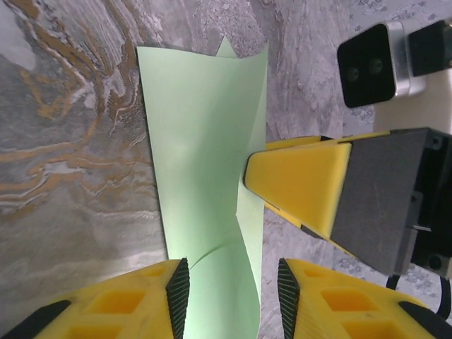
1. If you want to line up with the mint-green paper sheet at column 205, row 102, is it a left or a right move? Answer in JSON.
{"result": "left"}
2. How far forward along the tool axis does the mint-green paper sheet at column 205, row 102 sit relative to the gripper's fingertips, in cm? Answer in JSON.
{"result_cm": 6.4}
